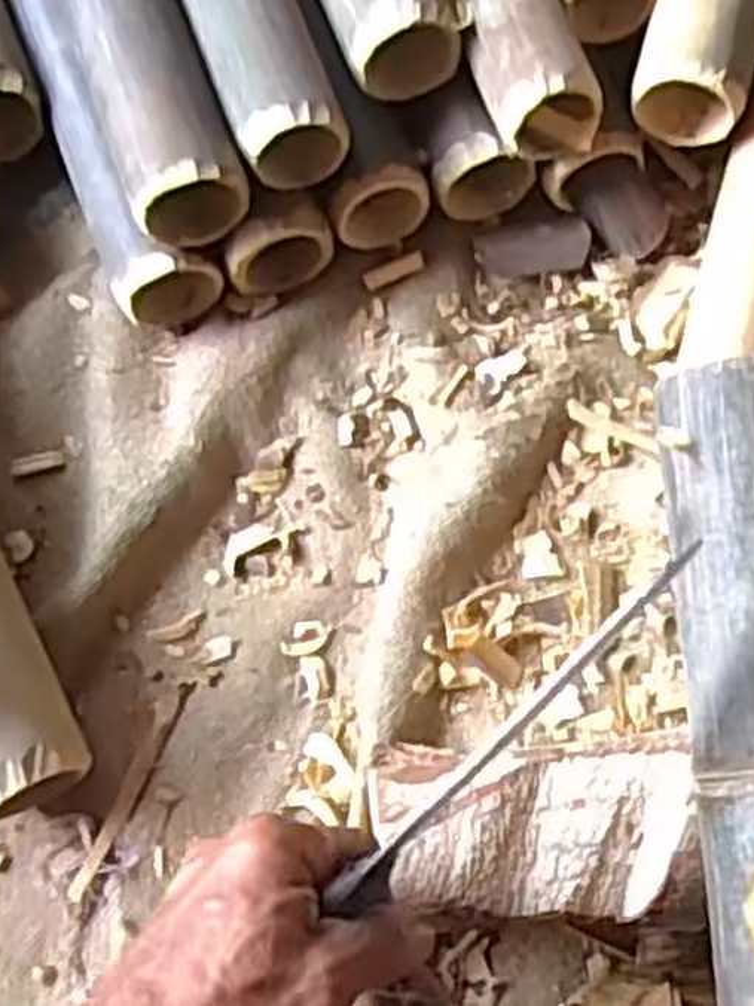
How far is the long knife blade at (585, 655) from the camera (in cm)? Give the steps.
Opposite edges: (320, 908), (703, 542)
Actual size ≈ 18.6 cm
Size in the image = √((703 − 320)² + (908 − 542)²) = 530 px
Focal length ≈ 1150 px
Distance from the camera = focal length × actual size / size in the image = 1150 × 18.6 / 530 = 40.4 cm
